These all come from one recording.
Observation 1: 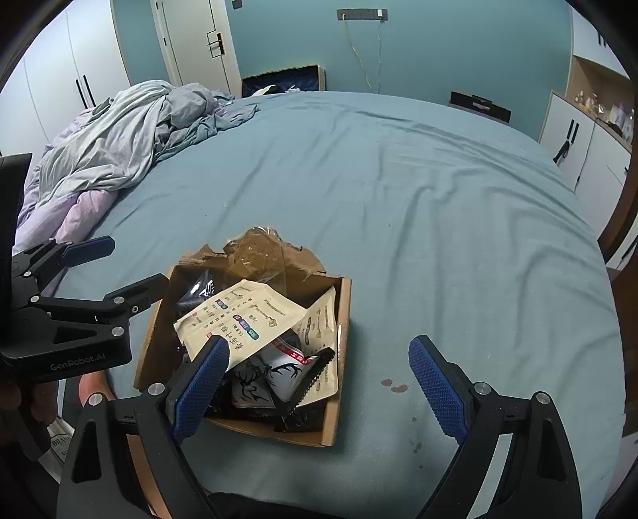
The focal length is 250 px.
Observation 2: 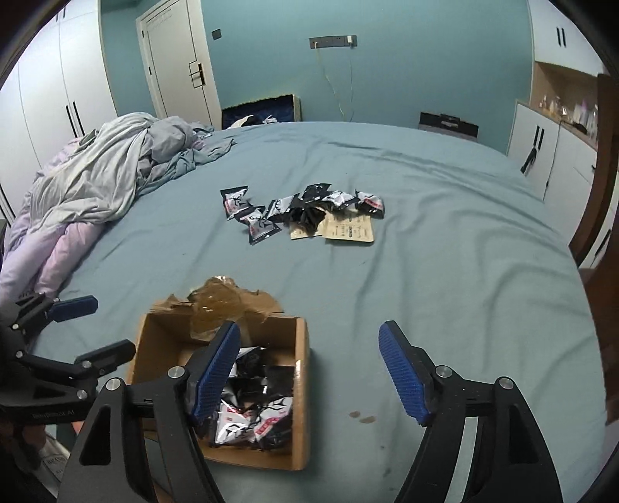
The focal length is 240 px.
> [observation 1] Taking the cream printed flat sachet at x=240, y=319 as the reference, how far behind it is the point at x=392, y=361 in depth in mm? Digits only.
74
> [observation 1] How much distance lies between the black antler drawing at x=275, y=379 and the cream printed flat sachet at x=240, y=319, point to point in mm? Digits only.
45
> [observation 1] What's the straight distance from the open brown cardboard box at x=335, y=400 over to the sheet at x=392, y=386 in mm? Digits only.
89
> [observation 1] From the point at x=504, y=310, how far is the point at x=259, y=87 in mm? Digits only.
2069
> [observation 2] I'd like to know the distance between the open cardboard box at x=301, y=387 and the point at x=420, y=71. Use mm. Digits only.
1788
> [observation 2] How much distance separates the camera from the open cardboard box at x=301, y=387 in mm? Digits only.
163
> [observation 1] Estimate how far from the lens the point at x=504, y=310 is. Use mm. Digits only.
231
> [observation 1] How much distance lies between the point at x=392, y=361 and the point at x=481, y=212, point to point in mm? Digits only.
282
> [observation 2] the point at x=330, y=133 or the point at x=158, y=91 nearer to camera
point at x=330, y=133
